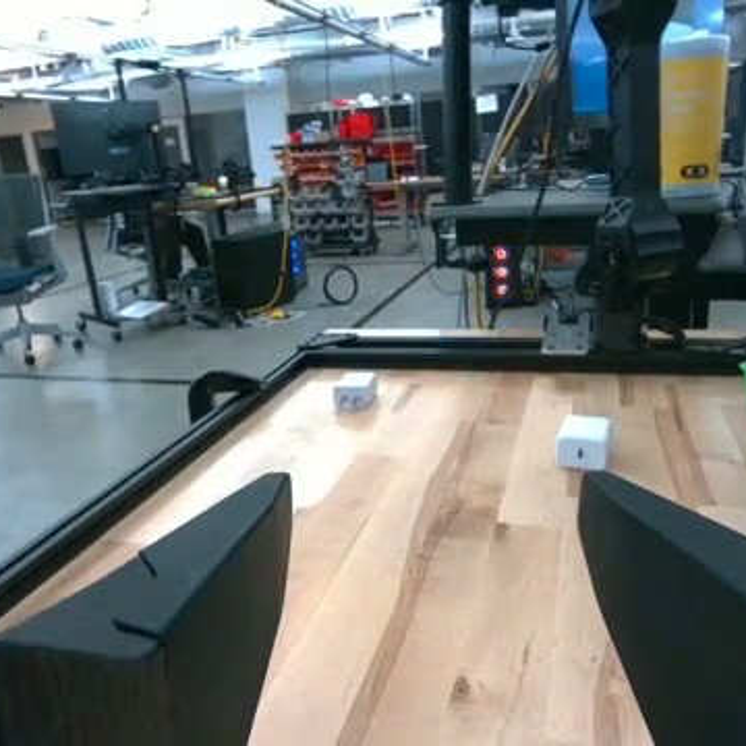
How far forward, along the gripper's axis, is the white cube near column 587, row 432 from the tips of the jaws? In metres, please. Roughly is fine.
About 0.38 m
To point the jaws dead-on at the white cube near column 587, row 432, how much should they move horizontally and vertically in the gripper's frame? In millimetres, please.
Right: 150 mm; down: 161 mm
